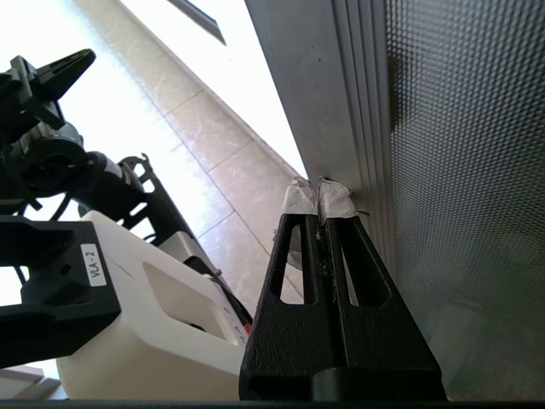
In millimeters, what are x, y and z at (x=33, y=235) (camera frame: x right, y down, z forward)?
(-169, 22, 262)

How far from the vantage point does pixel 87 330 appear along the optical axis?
0.782ft

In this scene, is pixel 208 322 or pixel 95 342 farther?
pixel 208 322

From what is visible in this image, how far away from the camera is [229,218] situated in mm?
1636

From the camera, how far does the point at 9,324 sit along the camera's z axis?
209 millimetres

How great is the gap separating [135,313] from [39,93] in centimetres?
35.6

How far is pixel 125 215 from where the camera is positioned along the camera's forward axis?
61.1 centimetres

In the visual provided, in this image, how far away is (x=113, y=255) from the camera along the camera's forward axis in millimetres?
291

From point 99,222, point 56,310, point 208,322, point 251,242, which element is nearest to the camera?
point 56,310

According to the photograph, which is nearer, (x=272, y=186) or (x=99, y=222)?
(x=99, y=222)

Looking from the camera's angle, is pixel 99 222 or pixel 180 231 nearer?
pixel 99 222

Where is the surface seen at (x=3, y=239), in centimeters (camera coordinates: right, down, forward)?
(-18.6, 2.4, 25.5)

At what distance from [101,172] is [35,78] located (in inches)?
6.06

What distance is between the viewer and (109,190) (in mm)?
583

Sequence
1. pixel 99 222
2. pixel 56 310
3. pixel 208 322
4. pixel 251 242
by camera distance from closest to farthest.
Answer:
pixel 56 310 < pixel 99 222 < pixel 208 322 < pixel 251 242

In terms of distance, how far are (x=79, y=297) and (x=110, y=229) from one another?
0.09m

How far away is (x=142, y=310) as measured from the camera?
272mm

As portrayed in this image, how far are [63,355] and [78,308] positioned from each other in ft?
0.12

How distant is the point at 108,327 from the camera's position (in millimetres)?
245

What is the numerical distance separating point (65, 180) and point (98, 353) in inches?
14.54

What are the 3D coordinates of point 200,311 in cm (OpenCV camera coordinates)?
(-8.3, 12.3, 42.3)

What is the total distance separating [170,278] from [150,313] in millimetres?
99

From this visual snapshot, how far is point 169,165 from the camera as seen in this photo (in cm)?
188.9
